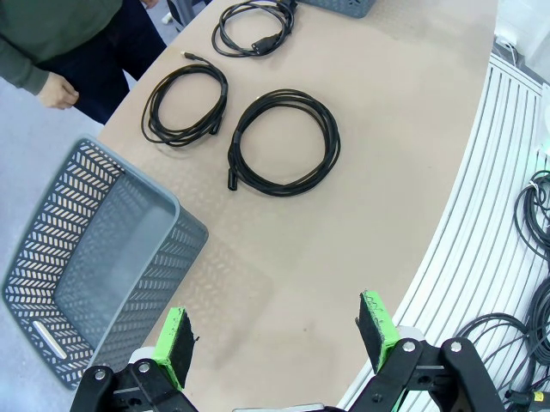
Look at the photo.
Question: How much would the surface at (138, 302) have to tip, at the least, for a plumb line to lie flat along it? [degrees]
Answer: 2°

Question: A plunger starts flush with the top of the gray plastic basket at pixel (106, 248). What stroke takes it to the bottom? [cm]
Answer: 12 cm

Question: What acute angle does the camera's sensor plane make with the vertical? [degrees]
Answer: 74°

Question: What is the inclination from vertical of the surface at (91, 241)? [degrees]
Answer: 90°

